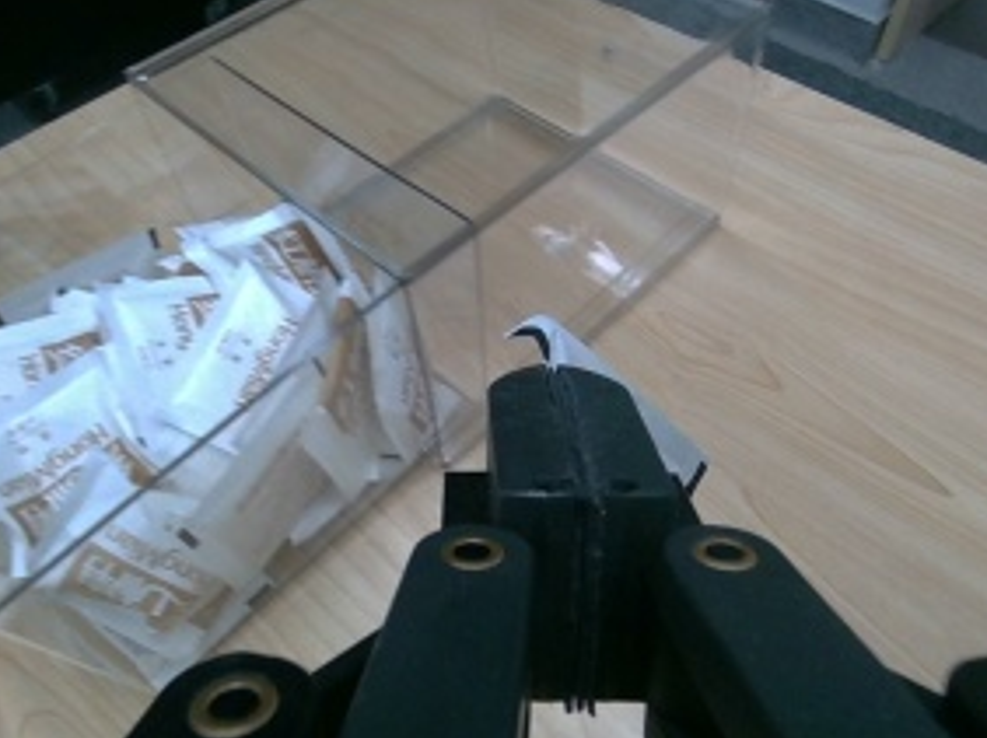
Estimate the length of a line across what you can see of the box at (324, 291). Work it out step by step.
Physical size ≈ 18.3 cm
Endpoints: (147, 65), (454, 456)
Apparent size = sqrt((454 - 147)^2 + (456 - 65)^2) = 497 px
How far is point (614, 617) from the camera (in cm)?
8.2
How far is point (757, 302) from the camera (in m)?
0.34
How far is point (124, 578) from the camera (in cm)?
22.3
